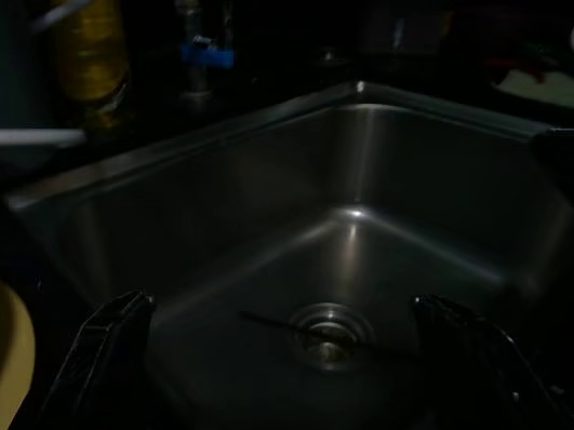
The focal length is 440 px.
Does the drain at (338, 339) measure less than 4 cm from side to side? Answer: Nope
